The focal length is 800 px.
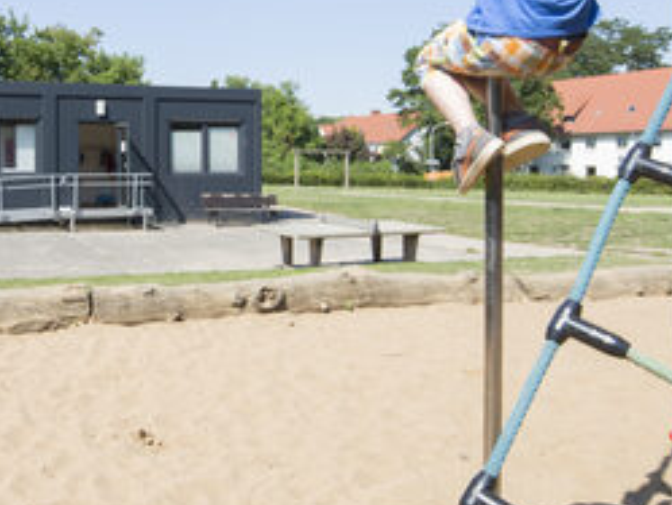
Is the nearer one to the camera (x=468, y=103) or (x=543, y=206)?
(x=468, y=103)

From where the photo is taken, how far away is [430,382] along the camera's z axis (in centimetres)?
615

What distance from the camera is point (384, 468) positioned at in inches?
177

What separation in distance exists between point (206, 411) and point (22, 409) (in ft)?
3.85

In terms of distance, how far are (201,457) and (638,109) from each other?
6197 cm

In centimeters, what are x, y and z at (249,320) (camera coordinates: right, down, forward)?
(-85, 64, 773)

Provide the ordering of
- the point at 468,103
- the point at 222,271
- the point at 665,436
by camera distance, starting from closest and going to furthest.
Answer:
the point at 468,103
the point at 665,436
the point at 222,271

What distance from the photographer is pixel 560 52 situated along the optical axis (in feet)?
8.17

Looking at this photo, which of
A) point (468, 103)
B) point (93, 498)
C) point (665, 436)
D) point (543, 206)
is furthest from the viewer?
point (543, 206)

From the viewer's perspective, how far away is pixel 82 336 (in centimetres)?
663

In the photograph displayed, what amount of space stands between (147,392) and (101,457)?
3.72ft

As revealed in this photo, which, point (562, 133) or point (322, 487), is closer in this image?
point (322, 487)

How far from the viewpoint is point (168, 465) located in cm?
425

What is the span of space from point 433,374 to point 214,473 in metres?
2.51

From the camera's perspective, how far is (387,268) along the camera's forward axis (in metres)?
11.0

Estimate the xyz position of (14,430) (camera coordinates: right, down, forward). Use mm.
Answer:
(-1882, 1057, 4489)

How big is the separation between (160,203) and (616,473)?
17.7 m

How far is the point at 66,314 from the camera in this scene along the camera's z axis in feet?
22.5

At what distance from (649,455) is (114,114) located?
58.1 feet

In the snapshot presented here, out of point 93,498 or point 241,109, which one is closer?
point 93,498

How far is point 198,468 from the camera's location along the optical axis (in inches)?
168

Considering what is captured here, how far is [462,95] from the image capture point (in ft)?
8.75

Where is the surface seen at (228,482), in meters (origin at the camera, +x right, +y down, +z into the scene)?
(-0.57, 1.17, 4.14)
